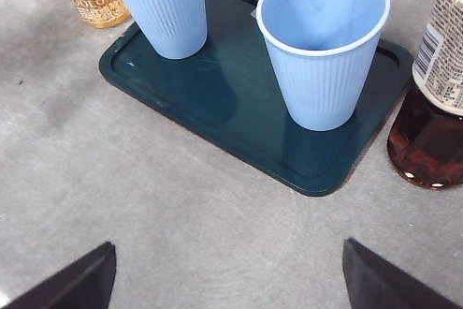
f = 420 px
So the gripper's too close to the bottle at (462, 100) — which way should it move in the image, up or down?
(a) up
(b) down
(b) down
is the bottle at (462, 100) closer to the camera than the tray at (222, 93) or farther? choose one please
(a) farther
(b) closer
(b) closer
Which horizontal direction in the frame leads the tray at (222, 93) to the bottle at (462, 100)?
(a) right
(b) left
(a) right
